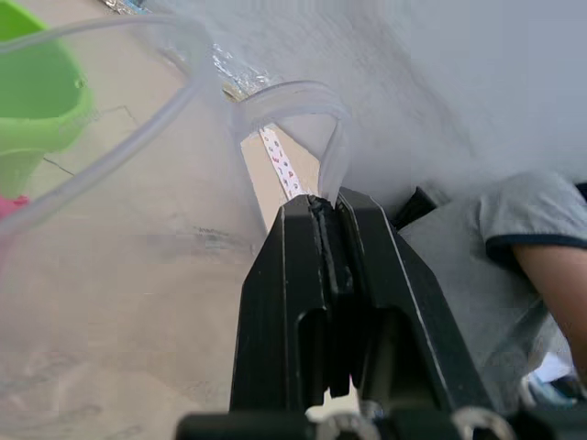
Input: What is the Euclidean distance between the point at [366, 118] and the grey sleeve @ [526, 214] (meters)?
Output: 0.323 m
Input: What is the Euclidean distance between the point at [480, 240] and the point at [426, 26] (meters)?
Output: 0.363 m
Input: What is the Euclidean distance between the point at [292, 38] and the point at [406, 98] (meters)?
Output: 0.241 m
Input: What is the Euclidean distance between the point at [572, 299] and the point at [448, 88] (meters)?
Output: 0.401 m
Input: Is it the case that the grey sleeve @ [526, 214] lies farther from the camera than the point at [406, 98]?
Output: No
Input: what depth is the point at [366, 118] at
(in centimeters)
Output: 69.4 cm
